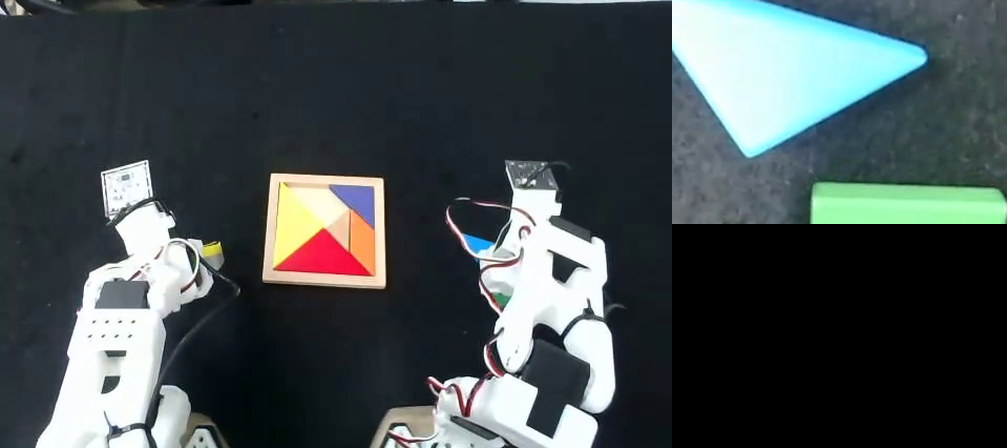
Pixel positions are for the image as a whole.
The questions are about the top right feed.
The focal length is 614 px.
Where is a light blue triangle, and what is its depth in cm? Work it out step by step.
Position in the image: (771, 61)
Edges: (738, 145), (778, 6)
Apparent span = sqrt((778 - 738)^2 + (145 - 6)^2) = 145 px
Actual span: about 2.3 cm
Distance from the camera = focal length * actual span / apparent span = 614 * 2.3 / 145 = 9.7 cm
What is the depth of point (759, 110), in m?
0.10
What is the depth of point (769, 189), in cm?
11.5
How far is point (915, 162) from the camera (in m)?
0.11
